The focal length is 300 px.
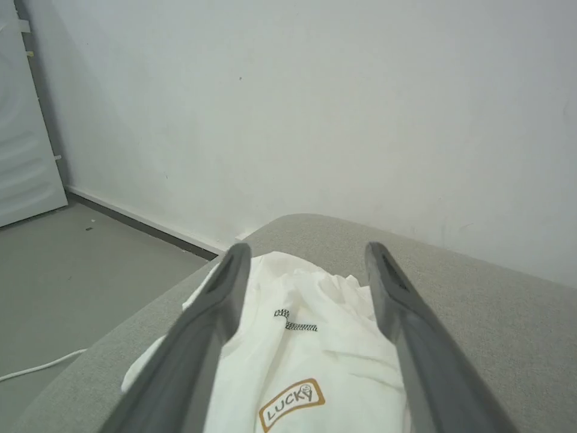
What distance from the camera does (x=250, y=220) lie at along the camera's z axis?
85.1 cm

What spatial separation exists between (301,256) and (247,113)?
45.2 cm

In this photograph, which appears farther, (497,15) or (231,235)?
(231,235)

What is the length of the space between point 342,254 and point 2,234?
133.6 cm

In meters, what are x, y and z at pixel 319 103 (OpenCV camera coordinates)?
(0.064, -0.236, 0.607)

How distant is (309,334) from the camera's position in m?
0.212

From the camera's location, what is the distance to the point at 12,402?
1.854 feet

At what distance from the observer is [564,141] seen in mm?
414

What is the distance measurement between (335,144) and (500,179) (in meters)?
0.321

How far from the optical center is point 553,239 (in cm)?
47.3

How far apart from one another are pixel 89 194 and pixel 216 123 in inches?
30.94

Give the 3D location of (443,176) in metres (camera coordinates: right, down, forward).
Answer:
(0.294, -0.076, 0.535)

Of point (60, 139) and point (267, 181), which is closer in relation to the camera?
point (267, 181)

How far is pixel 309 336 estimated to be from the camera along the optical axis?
0.691 feet

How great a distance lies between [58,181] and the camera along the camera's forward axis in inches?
46.39

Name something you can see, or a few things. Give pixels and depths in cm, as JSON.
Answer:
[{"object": "garment", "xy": [308, 349], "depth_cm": 20.2}]

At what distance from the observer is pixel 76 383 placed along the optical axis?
237 millimetres
